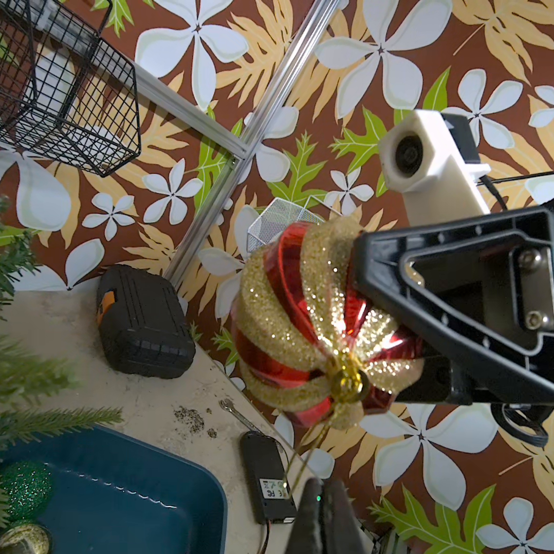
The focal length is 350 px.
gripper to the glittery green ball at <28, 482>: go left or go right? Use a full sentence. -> Aligning the TCP with the glittery green ball at <28, 482> requires a shift to the left.
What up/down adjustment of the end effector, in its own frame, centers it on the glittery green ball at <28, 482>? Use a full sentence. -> The gripper's vertical error to the glittery green ball at <28, 482>, expressed in its own frame, is 19.9cm down.
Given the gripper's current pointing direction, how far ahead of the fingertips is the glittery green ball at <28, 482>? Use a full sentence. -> The gripper's remaining advance to be level with the glittery green ball at <28, 482> is 15.7cm.
